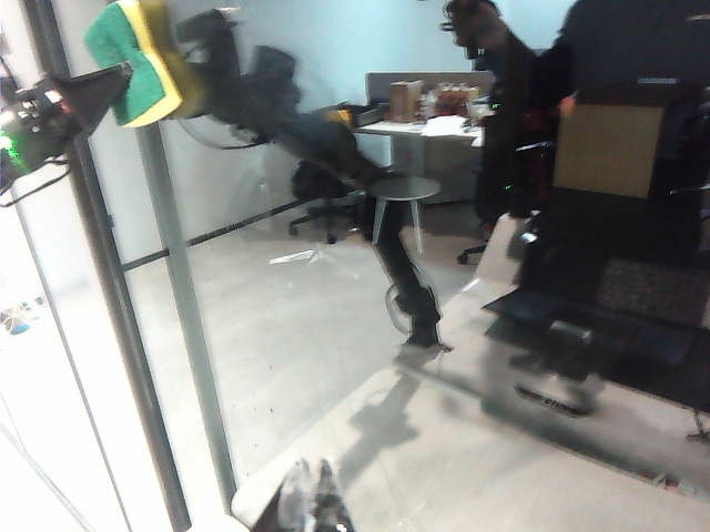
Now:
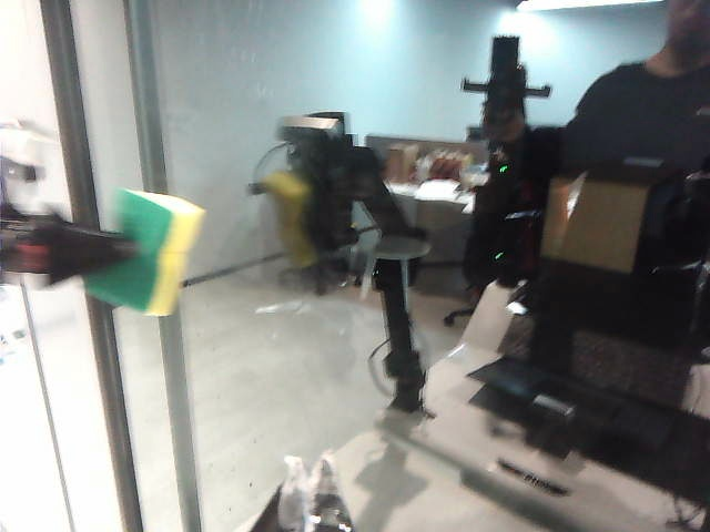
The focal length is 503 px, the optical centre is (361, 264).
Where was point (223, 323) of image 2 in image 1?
[238, 276]
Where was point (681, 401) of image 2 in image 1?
[701, 319]
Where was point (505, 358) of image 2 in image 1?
[520, 289]
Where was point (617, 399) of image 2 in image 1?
[635, 321]
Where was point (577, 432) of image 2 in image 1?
[595, 355]
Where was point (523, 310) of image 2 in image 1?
[537, 240]
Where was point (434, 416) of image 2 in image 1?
[451, 349]
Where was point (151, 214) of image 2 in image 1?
moved
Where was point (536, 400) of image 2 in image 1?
[553, 326]
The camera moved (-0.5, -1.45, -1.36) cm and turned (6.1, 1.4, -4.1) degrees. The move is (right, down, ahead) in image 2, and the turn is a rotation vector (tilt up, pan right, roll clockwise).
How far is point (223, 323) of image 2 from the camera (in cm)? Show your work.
Same point in image 1: (238, 276)
Lens distortion: small
With the camera's turn undone = (238, 276) rotated by (-6.1, -1.4, 4.1) degrees = (221, 321)
Parallax in x = 221 - 223 = -2 px, too small to triangulate
Depth ≈ 343.1 cm
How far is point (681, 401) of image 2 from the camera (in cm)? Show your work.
Same point in image 1: (701, 319)
Lens distortion: small
With the camera's turn undone = (701, 319) rotated by (-6.1, -1.4, 4.1) degrees = (683, 397)
Parallax in y = 397 - 401 = -4 px, too small to triangulate
Depth ≈ 116.6 cm
